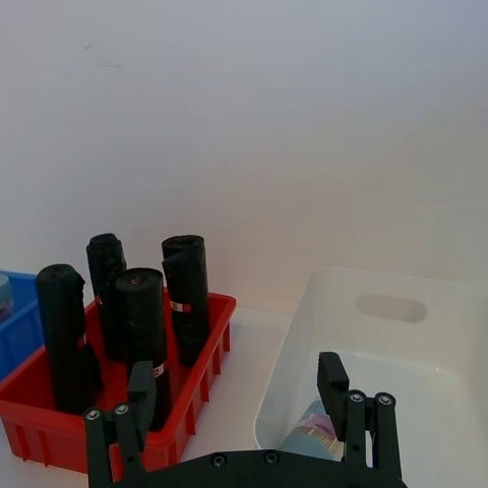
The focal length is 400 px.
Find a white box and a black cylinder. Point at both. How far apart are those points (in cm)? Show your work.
White box: at (430, 343), depth ≈ 47.0 cm
Black cylinder: at (76, 380), depth ≈ 40.1 cm
Difference in the image plane ≈ 39.2 cm
Depth difference = 47.0 − 40.1 = 6.9 cm
Straight-line distance = √(difference in the image plane² + depth difference²) = √(39.2² + 6.9²) = 39.8 cm
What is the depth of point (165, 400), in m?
0.39
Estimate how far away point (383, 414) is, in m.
0.14
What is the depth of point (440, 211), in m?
0.50
